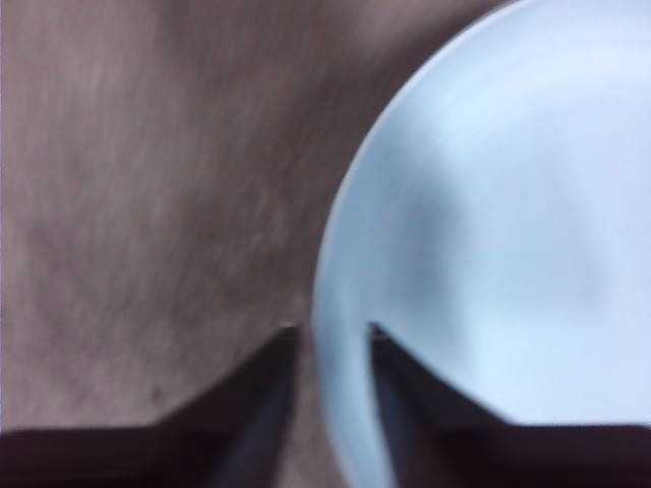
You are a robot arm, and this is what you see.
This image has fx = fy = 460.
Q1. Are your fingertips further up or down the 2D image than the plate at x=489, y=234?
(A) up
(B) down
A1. (B) down

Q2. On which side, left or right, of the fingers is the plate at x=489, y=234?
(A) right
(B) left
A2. (A) right

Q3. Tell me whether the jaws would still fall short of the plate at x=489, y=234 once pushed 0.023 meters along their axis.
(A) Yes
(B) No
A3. (A) Yes

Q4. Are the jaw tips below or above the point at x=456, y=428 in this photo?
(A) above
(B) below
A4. (A) above

